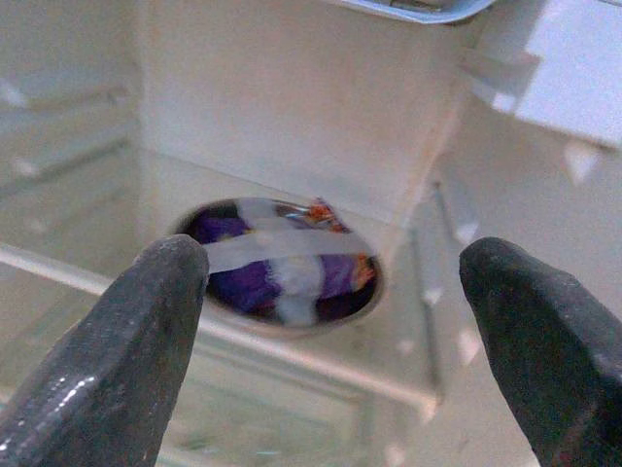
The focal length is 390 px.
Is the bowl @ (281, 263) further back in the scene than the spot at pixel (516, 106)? yep
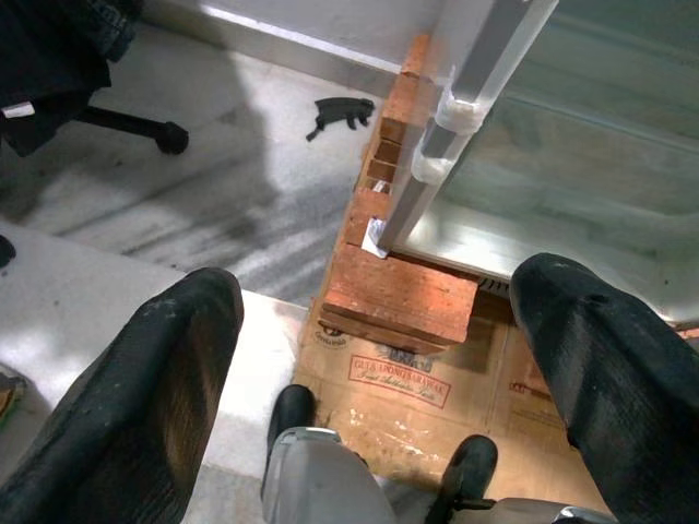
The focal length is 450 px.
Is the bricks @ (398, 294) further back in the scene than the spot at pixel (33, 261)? nope
